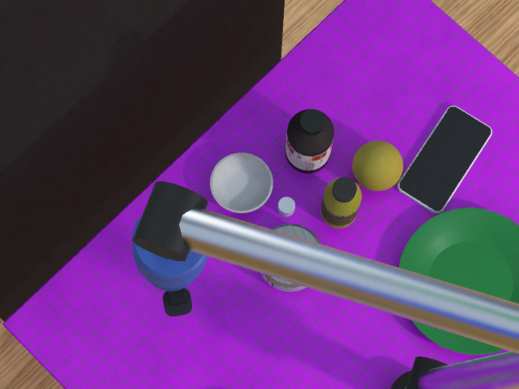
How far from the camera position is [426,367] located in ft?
4.572

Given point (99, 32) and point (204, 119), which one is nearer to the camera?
point (99, 32)

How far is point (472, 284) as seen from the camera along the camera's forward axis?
5.182 feet

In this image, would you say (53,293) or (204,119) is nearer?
(53,293)

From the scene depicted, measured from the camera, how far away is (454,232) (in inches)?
62.70

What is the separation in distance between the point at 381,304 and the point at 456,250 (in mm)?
597

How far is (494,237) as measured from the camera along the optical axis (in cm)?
159.2

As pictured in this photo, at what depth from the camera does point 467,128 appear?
163.4 cm

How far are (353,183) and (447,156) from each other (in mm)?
182

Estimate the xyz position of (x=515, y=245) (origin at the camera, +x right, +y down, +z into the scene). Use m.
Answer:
(0.335, 0.066, 1.585)

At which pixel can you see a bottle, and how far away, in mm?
[340,203], 1516 mm

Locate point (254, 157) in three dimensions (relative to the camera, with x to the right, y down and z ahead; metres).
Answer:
(-0.007, -0.049, 1.605)

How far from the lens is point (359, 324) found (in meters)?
1.568

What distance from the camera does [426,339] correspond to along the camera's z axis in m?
1.563

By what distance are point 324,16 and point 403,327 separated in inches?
44.19

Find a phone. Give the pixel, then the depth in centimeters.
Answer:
(444,159), 162.2 centimeters

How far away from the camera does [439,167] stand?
161.9 centimetres

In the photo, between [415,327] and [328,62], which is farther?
[328,62]

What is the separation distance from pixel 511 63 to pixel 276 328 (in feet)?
3.829
